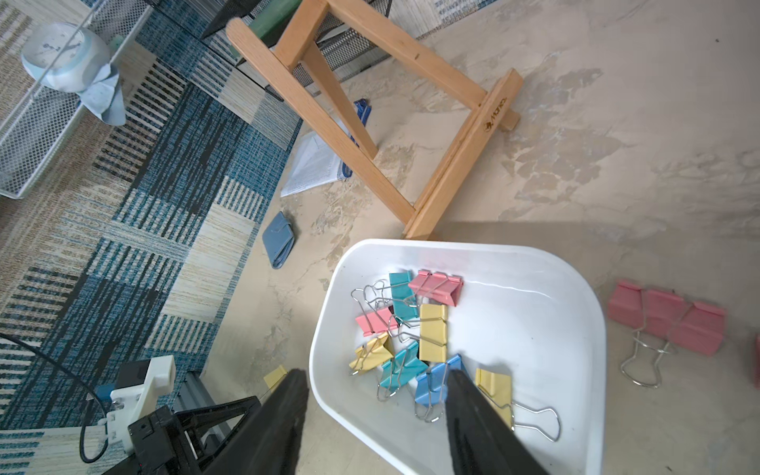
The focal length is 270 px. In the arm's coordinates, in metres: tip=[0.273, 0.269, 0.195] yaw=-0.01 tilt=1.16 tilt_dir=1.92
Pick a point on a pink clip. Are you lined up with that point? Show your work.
Pink clip: pixel (436, 285)
Going straight down, the gripper lands at: (516, 405)
Error right in the picture ≈ -0.047 m
Error up in the picture ≈ 0.101 m
Picture right, in the arm's axes = (cos(yaw), sin(yaw)) = (cos(-0.01), sin(-0.01)) = (1.000, -0.010)
Picture up, in the arm's axes = (-sin(yaw), cos(yaw)) = (0.010, 1.000)
Move = error right × picture right + error up × picture up = -0.047 × (1.000, -0.010) + 0.101 × (0.010, 1.000) = (-0.046, 0.101) m
Goal = tip + move = (0.273, 0.269) + (-0.046, 0.101) = (0.227, 0.370) m
Distance to move = √((-0.046)² + 0.101²) = 0.111 m
Lined up (within 0.02 m)? 0.111 ≥ 0.02, so no
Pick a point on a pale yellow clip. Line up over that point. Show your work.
Pale yellow clip: pixel (376, 352)
Going straight down, the gripper lands at: (516, 405)
Error right in the picture ≈ -0.128 m
Error up in the picture ≈ 0.049 m
Picture right, in the arm's axes = (cos(yaw), sin(yaw)) = (cos(-0.01), sin(-0.01)) = (1.000, -0.010)
Picture up, in the arm's axes = (-sin(yaw), cos(yaw)) = (0.010, 1.000)
Move = error right × picture right + error up × picture up = -0.128 × (1.000, -0.010) + 0.049 × (0.010, 1.000) = (-0.128, 0.050) m
Goal = tip + move = (0.273, 0.269) + (-0.128, 0.050) = (0.145, 0.319) m
Distance to move = √((-0.128)² + 0.050²) = 0.137 m
Lined up before the move (within 0.02 m)? 0.137 ≥ 0.02, so no
